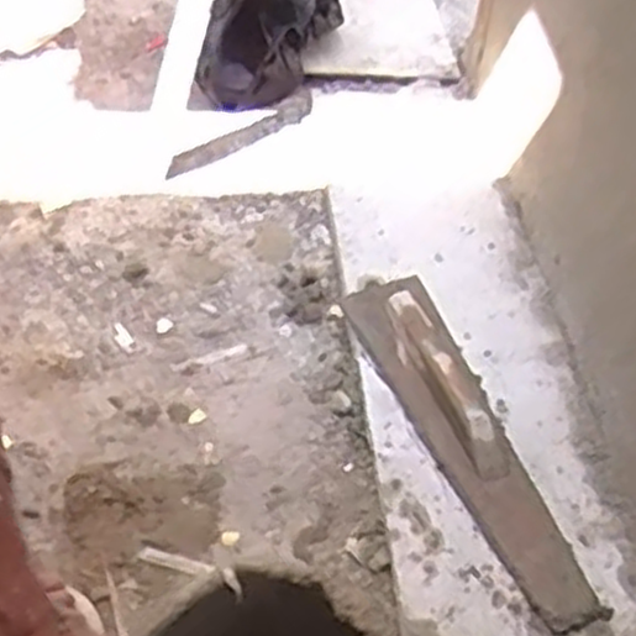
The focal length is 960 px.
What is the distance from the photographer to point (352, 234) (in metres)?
1.415

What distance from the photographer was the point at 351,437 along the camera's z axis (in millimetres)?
1230

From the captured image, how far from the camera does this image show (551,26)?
52.61 inches

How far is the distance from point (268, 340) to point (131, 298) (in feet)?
0.670

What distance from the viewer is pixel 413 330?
125.2 centimetres

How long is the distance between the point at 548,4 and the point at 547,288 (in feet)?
1.329

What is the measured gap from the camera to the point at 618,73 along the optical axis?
1.131 metres

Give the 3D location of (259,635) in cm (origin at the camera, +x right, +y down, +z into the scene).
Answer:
(-5.1, 28.5, 87.2)

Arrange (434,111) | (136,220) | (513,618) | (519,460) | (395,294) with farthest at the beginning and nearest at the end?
1. (434,111)
2. (136,220)
3. (395,294)
4. (519,460)
5. (513,618)

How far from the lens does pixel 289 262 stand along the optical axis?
4.691 ft

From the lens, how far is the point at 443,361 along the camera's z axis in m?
1.223

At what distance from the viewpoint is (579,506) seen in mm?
1169

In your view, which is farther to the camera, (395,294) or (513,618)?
(395,294)

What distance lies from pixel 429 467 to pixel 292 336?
287 millimetres

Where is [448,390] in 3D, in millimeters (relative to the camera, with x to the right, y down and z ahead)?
(165, 92, 1197)

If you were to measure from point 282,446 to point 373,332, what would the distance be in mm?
199

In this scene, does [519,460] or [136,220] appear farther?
[136,220]

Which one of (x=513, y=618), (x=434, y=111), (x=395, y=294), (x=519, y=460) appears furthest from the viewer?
(x=434, y=111)

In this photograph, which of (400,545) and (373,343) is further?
(373,343)

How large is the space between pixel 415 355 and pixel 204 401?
281 mm

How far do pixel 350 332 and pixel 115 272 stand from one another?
35.2cm

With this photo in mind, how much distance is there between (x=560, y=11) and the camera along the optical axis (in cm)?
129.6

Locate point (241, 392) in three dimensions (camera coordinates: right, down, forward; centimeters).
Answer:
(-10.0, 9.8, 128.8)
